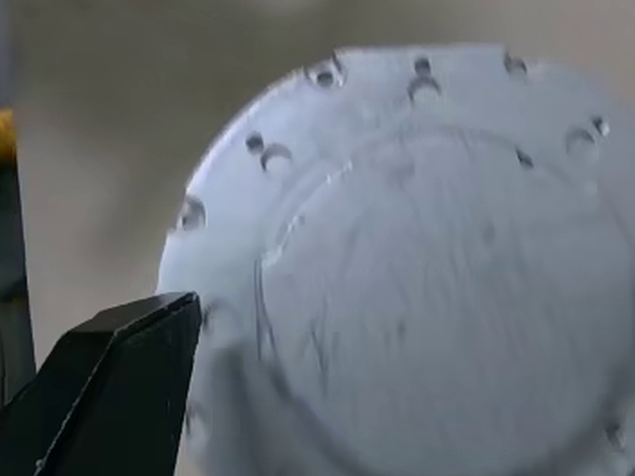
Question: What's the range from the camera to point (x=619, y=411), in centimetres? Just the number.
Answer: 9.7

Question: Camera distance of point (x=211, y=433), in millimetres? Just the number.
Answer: 109

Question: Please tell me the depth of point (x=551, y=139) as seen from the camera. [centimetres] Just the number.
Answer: 11.4

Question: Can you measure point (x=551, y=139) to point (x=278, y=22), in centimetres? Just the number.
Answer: 10.1

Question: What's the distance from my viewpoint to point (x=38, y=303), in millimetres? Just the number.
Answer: 171

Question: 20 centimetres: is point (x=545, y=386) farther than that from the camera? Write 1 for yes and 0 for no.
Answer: 0

